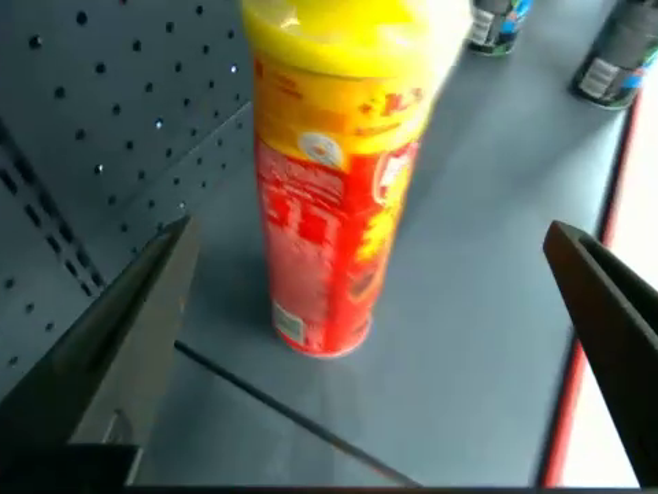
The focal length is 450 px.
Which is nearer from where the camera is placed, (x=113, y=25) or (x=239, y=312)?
(x=113, y=25)

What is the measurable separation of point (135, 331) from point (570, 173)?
42.0 cm

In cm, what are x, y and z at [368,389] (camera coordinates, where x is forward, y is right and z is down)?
(27.7, 2.4, 8.8)

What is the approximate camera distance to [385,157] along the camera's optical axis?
0.553 ft

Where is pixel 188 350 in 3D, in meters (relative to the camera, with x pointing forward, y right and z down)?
(0.289, -0.089, 0.066)

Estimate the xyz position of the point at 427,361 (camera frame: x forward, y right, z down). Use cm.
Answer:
(28.9, 6.3, 7.4)

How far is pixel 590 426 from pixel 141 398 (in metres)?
0.279

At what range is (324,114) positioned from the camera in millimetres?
153

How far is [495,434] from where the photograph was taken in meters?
0.261

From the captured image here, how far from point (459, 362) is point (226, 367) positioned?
14.8cm

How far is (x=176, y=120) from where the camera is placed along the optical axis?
30.6 centimetres

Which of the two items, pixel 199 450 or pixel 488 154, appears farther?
pixel 488 154

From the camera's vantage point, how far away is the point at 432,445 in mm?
257

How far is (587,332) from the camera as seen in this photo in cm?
10.4

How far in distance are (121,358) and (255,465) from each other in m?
0.197

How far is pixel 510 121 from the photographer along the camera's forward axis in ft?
1.485

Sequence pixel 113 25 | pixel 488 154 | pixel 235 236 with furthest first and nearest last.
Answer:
pixel 488 154
pixel 235 236
pixel 113 25

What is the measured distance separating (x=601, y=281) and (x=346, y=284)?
0.469ft

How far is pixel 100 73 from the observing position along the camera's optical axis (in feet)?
0.791

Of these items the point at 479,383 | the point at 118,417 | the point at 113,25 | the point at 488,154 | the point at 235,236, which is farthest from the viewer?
the point at 488,154

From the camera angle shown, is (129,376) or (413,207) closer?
(129,376)

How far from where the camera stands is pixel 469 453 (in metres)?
0.254

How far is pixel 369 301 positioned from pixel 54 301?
0.614ft
